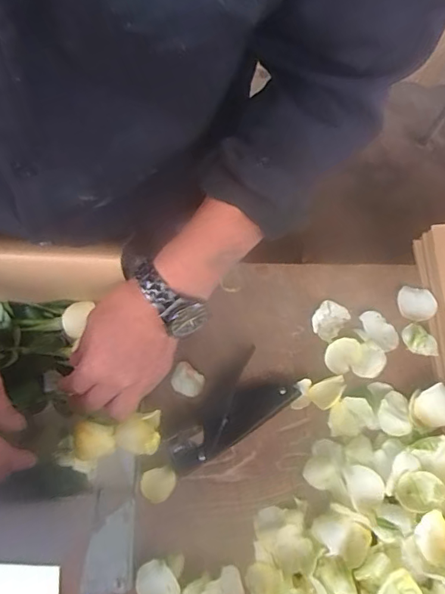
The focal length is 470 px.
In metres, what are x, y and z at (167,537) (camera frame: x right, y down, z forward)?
(-0.055, 0.241, 0.485)

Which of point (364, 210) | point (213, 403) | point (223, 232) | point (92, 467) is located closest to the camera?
point (223, 232)

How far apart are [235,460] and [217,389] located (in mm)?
77

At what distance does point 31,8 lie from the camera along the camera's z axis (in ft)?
0.59

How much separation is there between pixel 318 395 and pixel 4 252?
13.86 inches

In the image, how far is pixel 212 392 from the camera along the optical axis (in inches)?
20.65

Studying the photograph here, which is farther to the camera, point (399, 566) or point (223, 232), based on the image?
point (399, 566)

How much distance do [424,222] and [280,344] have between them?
1.02 m

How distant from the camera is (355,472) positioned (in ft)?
1.64

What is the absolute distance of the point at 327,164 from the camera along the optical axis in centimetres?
33.5

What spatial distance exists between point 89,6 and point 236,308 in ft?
1.34

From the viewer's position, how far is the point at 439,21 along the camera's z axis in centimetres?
29.4

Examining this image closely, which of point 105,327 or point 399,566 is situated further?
point 399,566

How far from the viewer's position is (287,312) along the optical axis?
56.8cm

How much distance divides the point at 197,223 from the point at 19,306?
23.7 cm

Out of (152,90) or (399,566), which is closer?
(152,90)

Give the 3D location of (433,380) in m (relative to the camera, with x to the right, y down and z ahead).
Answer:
(0.244, 0.096, 0.542)

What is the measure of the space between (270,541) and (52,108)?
43.8 cm

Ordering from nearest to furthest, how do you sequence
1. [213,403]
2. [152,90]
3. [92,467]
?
[152,90]
[92,467]
[213,403]

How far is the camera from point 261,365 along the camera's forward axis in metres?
0.54

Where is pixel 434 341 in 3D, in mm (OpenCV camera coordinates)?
(248, 51, 548)

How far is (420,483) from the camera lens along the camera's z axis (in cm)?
50.3

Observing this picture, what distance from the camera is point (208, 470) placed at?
0.51 meters
